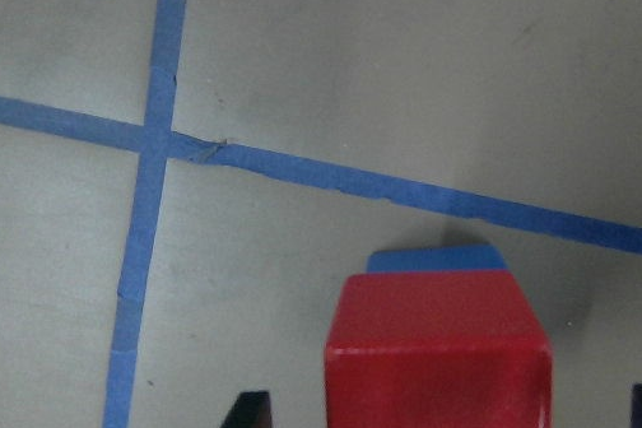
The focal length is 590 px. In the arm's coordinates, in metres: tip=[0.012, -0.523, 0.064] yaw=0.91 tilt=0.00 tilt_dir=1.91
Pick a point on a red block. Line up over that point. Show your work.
Red block: at (440, 356)
Spot straight below the gripper: (447, 400)
Error right in the image ≈ -0.003 m
Error up in the image ≈ 0.025 m
Image right, in the arm's axes = (cos(yaw), sin(yaw)) = (cos(0.91), sin(0.91)) = (0.614, 0.790)
Image up, in the arm's axes = (-sin(yaw), cos(yaw)) = (-0.790, 0.614)
Move = error right · image right + error up · image up = -0.003 · (0.614, 0.790) + 0.025 · (-0.790, 0.614) = (-0.022, 0.013) m
Target = tip + move = (0.012, -0.523) + (-0.022, 0.013) = (-0.010, -0.510) m
Length of the move = √((-0.022)² + 0.013²) = 0.026 m
Lined up already (within 0.02 m)? 0.026 ≥ 0.02, so no
